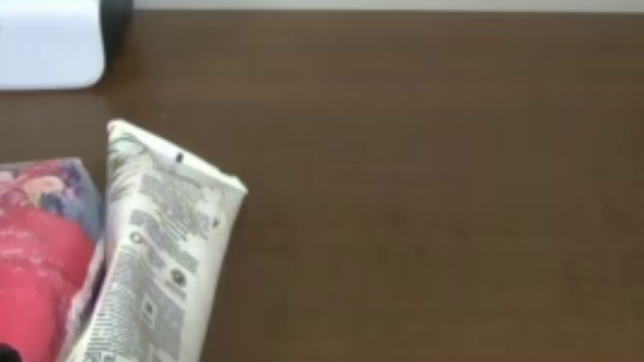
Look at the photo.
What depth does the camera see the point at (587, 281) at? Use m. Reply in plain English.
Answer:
The distance between the lens and the point at (587, 281) is 0.353 meters.
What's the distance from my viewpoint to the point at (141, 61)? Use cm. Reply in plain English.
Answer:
In this image, the depth of the point at (141, 61) is roughly 56.4 centimeters.
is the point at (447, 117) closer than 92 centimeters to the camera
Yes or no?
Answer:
Yes.
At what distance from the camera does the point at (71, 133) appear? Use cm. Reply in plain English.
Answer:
The point at (71, 133) has a depth from the camera of 49.0 centimeters.
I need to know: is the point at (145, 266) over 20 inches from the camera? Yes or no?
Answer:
No.
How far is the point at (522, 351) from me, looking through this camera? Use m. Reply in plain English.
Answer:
The camera is separated from the point at (522, 351) by 0.323 meters.
